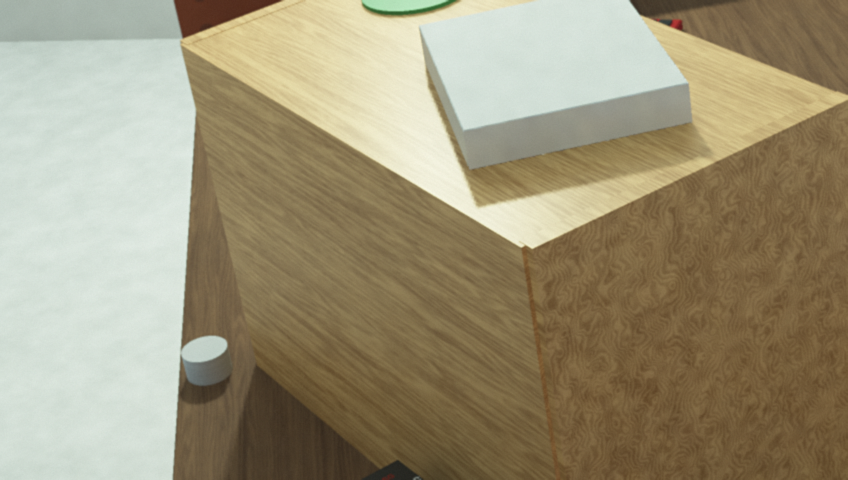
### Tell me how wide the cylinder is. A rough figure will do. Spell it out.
Four centimetres

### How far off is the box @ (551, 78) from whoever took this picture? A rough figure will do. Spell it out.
One hundred thirty-three centimetres

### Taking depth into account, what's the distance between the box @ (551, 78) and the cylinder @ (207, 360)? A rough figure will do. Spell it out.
Fifty-three centimetres

